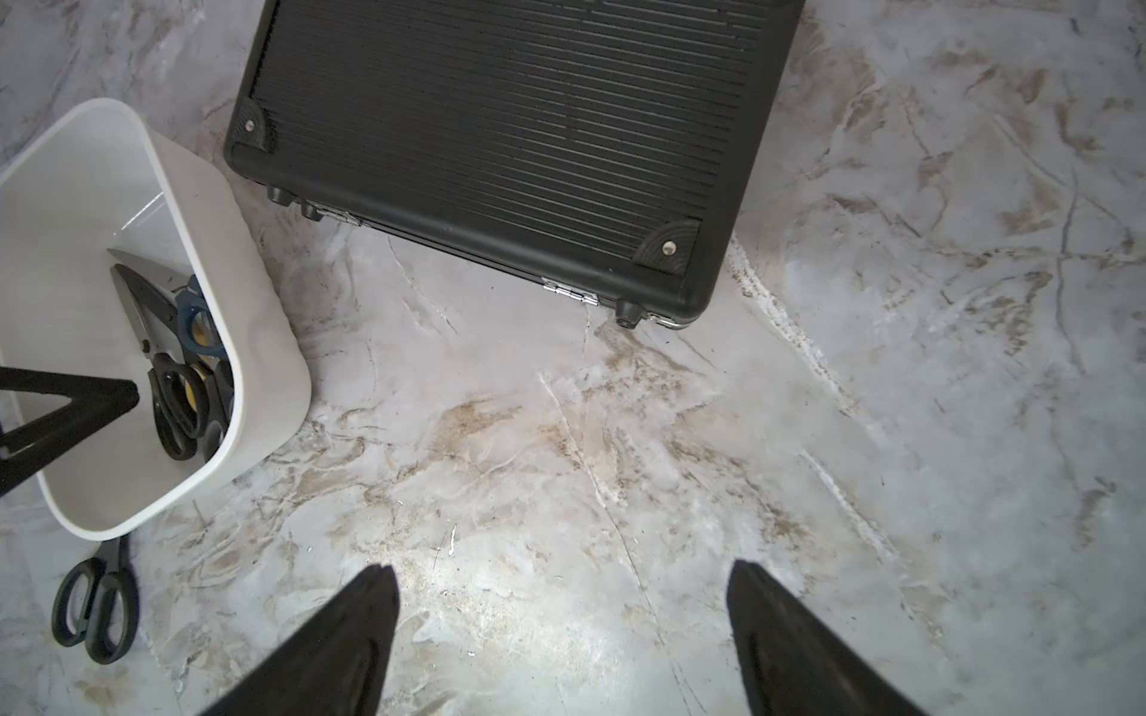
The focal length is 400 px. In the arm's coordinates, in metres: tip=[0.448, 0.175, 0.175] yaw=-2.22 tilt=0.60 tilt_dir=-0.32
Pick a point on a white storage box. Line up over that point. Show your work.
White storage box: at (105, 185)
Where the gripper would land: (620, 470)
Error right in the picture ≈ -0.389 m
Error up in the picture ≈ 0.190 m
Picture right, in the arm's axes = (cos(yaw), sin(yaw)) = (cos(-2.22), sin(-2.22)) = (-0.605, -0.797)
Picture up, in the arm's axes = (-sin(yaw), cos(yaw)) = (0.797, -0.605)
Move = error right × picture right + error up × picture up = -0.389 × (-0.605, -0.797) + 0.190 × (0.797, -0.605) = (0.387, 0.195) m
Target = tip + move = (0.448, 0.175) + (0.387, 0.195) = (0.835, 0.370) m
Distance to move = √(0.387² + 0.195²) = 0.433 m
Lined up already (within 0.02 m)? 0.433 ≥ 0.02, so no
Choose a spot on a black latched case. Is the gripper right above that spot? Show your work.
Black latched case: at (535, 135)
Where the gripper would land: (620, 470)
Error right in the picture ≈ -0.037 m
Error up in the picture ≈ 0.163 m
Picture right, in the arm's axes = (cos(yaw), sin(yaw)) = (cos(-2.22), sin(-2.22)) = (-0.605, -0.797)
Picture up, in the arm's axes = (-sin(yaw), cos(yaw)) = (0.797, -0.605)
Move = error right × picture right + error up × picture up = -0.037 × (-0.605, -0.797) + 0.163 × (0.797, -0.605) = (0.152, -0.069) m
Target = tip + move = (0.448, 0.175) + (0.152, -0.069) = (0.600, 0.106) m
Distance to move = √(0.152² + (-0.069)²) = 0.167 m
Lined up (within 0.02 m)? 0.167 ≥ 0.02, so no
